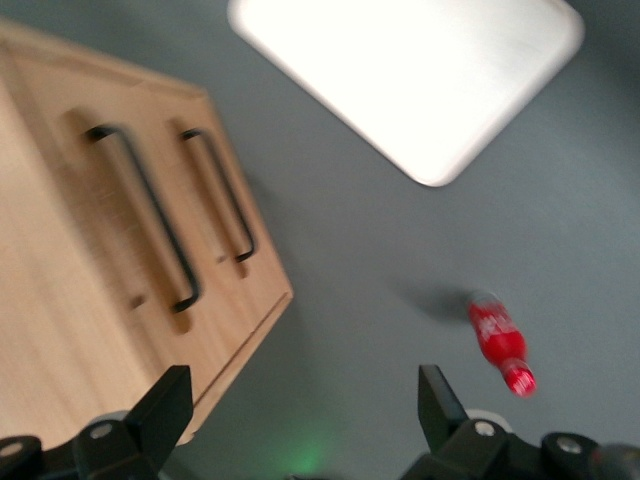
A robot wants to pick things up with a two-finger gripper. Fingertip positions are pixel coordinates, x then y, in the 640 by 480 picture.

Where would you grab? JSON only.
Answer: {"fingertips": [[490, 375], [535, 356]]}

